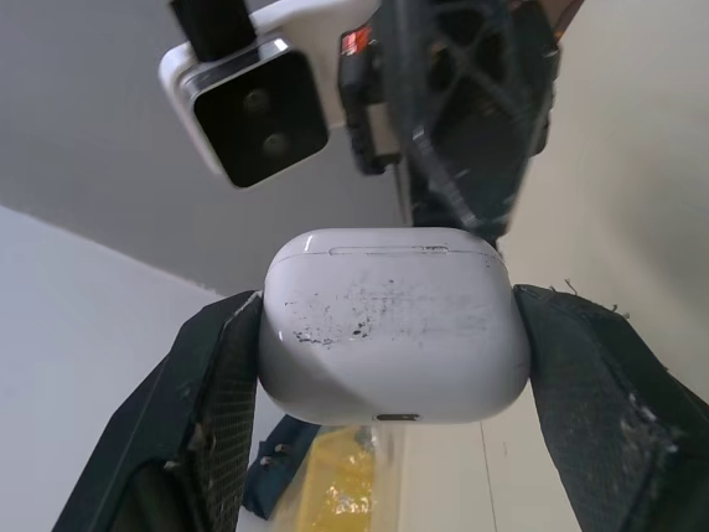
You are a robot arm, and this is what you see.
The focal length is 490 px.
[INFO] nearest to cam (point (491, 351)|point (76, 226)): point (491, 351)
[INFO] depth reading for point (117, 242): 88.9 cm
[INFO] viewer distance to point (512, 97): 8.8 cm
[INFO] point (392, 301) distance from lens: 9.1 cm
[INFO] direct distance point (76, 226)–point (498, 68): 94.8 cm
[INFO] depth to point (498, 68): 8.8 cm
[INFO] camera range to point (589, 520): 7.3 cm
